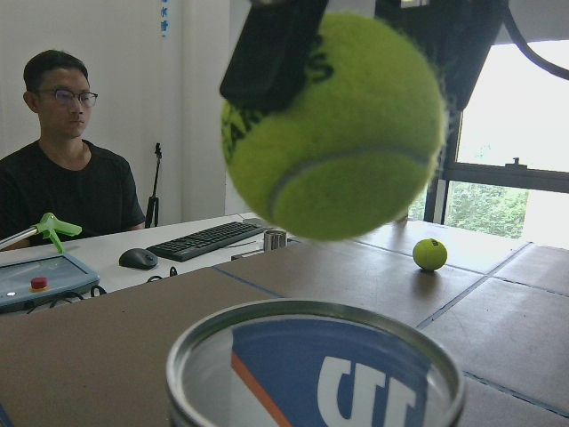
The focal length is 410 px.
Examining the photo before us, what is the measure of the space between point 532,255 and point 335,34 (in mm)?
1046

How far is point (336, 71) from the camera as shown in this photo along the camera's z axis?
0.477ft

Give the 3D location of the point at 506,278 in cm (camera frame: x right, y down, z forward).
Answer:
(44.5, 12.7, 83.1)

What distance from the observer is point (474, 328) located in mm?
603

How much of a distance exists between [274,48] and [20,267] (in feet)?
3.440

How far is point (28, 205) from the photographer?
124.7 centimetres

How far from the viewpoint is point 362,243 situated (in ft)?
3.431

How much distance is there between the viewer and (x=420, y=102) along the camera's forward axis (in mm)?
163

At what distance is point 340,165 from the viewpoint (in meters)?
0.156

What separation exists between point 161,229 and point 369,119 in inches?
55.14

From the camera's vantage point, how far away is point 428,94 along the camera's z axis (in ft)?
0.545

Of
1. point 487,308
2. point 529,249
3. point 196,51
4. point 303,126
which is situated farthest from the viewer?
point 196,51

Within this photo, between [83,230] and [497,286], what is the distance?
1219mm

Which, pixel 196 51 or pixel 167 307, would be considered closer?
pixel 167 307

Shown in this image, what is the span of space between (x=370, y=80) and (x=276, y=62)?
0.036 m

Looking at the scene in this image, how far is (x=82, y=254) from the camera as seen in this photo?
1.153 metres

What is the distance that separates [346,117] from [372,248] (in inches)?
34.49

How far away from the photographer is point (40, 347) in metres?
0.492

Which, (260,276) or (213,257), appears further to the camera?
(213,257)

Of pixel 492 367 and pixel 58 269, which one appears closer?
pixel 492 367

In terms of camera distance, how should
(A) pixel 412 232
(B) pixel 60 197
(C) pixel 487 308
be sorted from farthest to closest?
(B) pixel 60 197 → (A) pixel 412 232 → (C) pixel 487 308

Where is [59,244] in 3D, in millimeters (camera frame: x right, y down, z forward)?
(-621, 78, 1136)

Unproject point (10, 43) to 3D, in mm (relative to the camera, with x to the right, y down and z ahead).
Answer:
(-1391, -875, 2079)
